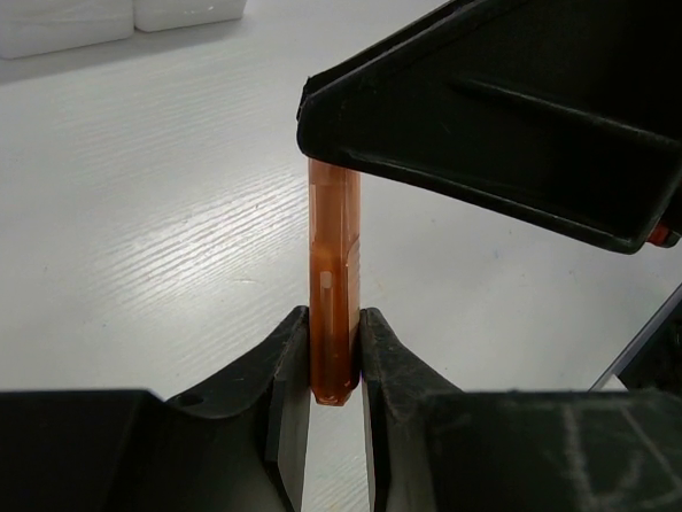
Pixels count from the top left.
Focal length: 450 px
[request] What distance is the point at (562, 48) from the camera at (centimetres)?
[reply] Looks like 8.6 cm.
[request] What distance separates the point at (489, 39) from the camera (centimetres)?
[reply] Roughly 8.8 cm from the viewpoint.
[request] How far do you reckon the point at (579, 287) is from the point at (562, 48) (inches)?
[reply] Best guess: 14.9 in.
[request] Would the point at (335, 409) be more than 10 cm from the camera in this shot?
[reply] Yes.
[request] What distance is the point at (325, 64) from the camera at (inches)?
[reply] Somewhere near 15.5 in.
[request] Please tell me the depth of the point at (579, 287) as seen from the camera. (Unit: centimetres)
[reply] 41.2 cm from the camera.
